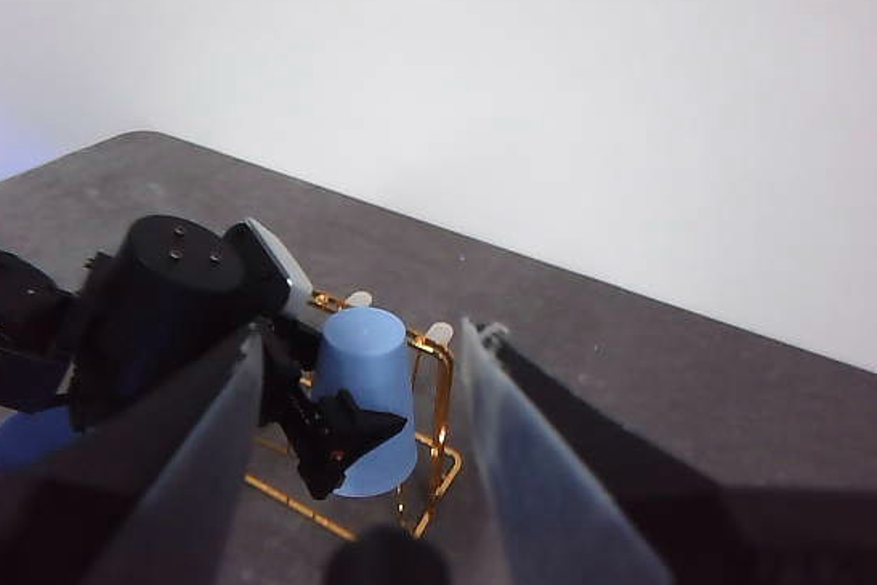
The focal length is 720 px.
Give the sideways, vertical and forward/back distances from the fingertips to the blue cup at pixel x=361, y=355. (in cm) Return JSON. Positive means left and down and forward.
=> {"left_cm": 0.7, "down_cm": 12.6, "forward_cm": 19.1}
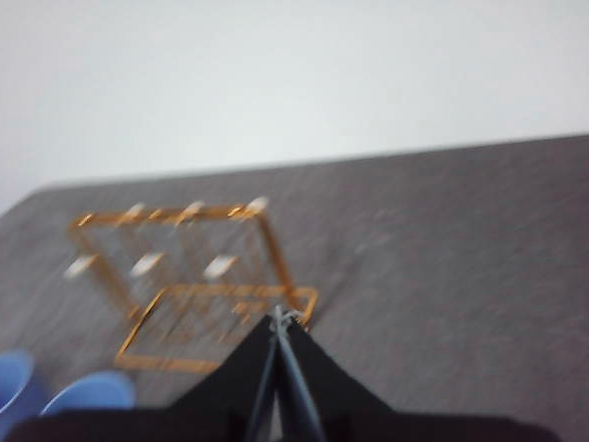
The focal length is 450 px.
Give the sideways, vertical and forward/back distances from the fingertips to the cup at pixel x=2, y=391. (in cm) Return JSON. Count left and down and forward as positive.
=> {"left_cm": 27.6, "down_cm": 23.0, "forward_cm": 24.6}
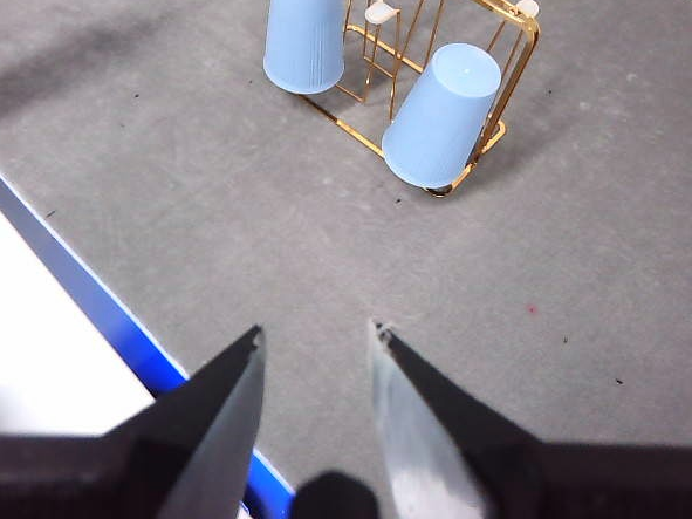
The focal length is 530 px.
Give the sideways, vertical and forward/back distances from the fingertips to the blue ribbed cup at pixel x=302, y=61. (in cm) Return JSON. Use signs: + is left and down and forward.
=> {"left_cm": 2.1, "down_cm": -4.6, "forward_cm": 40.4}
